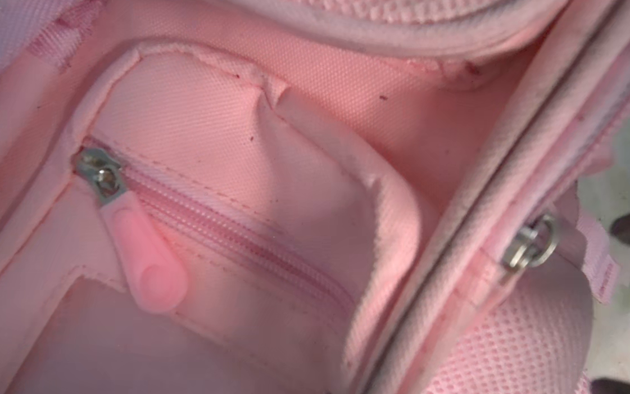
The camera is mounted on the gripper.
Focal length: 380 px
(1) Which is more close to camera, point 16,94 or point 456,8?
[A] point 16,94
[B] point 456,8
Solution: B
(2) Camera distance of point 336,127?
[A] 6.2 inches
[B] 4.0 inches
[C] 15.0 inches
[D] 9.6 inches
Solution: B
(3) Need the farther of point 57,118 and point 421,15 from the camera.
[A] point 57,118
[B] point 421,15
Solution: A
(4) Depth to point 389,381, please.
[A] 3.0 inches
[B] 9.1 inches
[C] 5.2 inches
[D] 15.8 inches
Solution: A
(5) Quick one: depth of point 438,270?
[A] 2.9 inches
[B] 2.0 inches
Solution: A
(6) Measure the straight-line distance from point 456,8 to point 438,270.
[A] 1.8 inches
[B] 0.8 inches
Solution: A
